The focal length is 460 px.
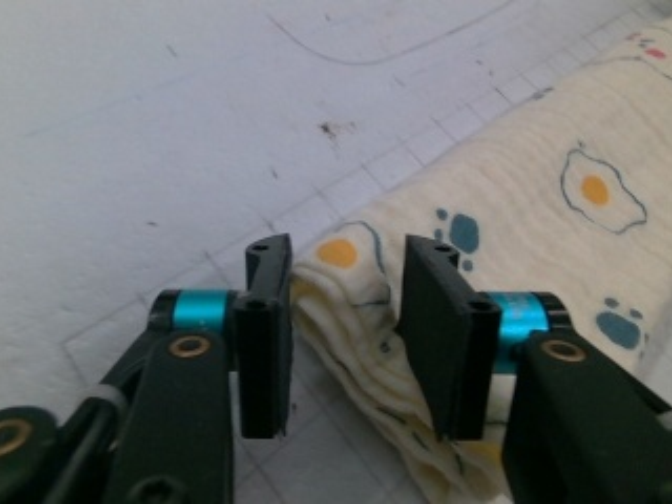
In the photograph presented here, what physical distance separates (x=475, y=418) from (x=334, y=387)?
0.135 feet

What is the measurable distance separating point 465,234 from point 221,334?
66mm

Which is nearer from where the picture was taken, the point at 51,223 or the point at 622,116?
the point at 51,223

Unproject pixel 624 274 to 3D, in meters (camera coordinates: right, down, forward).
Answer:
(0.078, 0.006, 0.129)

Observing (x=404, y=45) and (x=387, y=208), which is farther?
(x=404, y=45)

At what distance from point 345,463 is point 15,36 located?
15.5 centimetres

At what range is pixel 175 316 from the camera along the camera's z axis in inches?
2.95

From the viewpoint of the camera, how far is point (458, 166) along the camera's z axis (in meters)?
0.132

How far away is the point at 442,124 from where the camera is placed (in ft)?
0.557

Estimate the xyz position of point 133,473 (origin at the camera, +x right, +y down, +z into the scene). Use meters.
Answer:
(-0.021, 0.023, 0.046)

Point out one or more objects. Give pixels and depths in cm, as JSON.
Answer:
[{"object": "folded layers", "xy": [351, 316], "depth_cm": 9.3}]

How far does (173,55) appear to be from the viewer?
147mm

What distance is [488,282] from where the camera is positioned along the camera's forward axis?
0.358ft

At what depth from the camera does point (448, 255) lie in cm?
9.2

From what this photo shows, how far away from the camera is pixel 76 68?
0.436 feet

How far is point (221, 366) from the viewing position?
0.062 metres

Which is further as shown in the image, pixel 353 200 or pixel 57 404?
pixel 353 200

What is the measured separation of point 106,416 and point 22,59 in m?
0.123
